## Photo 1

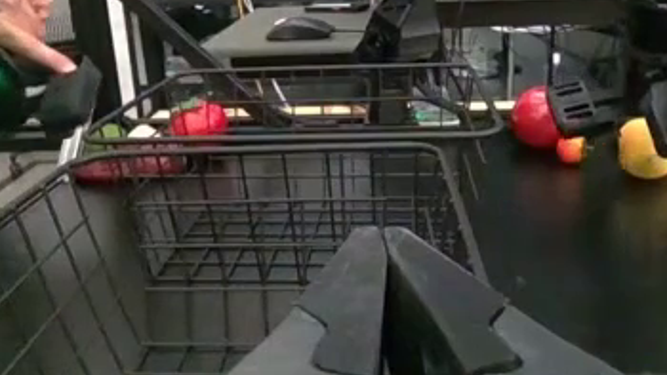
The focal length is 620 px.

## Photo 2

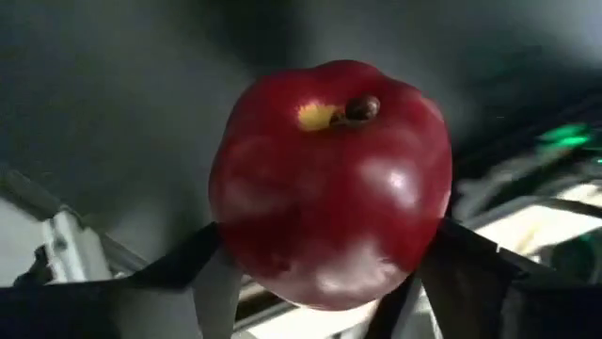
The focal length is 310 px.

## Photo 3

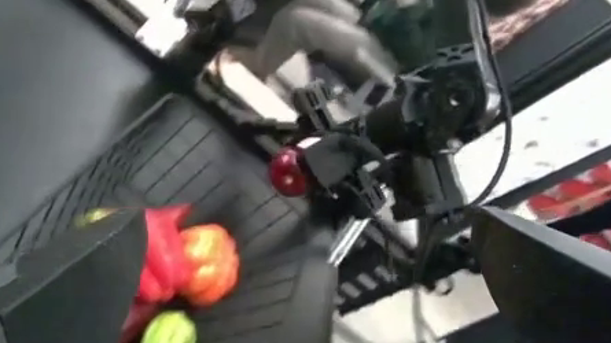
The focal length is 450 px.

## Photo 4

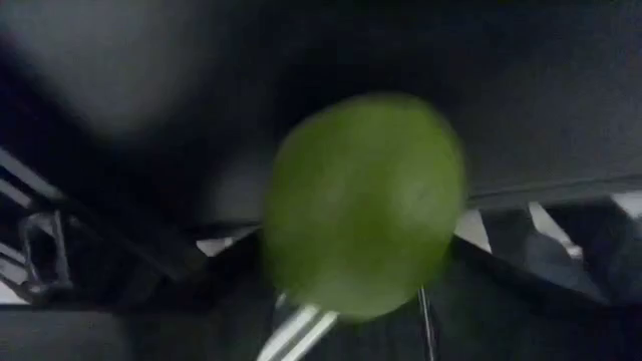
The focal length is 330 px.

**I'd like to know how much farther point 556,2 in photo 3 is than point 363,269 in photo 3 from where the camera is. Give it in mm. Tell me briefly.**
by 2674 millimetres

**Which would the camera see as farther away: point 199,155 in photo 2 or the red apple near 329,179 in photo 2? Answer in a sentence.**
The farther one is point 199,155 in photo 2.

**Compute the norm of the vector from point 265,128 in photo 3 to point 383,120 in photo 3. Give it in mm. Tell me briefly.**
About 266 millimetres.

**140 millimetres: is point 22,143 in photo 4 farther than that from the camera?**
No.

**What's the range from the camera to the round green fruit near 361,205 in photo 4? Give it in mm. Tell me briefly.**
About 74 millimetres from the camera.

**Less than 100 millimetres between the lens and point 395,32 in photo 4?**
Yes.

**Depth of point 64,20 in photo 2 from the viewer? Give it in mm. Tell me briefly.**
136 millimetres from the camera.

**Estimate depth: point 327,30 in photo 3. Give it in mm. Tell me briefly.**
1941 millimetres.

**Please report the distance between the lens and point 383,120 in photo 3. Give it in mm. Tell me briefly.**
Looks like 489 millimetres.

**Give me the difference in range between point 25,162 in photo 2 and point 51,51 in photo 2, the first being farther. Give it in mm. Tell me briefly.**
Estimated 29 millimetres.

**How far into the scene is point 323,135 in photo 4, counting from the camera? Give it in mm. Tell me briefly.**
76 millimetres, roughly.

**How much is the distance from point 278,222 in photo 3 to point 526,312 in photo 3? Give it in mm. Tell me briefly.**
Roughly 589 millimetres in a straight line.

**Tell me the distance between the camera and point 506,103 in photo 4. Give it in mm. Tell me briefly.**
83 millimetres, roughly.

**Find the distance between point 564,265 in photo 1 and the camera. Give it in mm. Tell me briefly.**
Somewhere near 474 millimetres.

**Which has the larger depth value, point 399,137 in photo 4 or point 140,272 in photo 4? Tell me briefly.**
Probably point 140,272 in photo 4.

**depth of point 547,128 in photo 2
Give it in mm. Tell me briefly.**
210 millimetres or so.

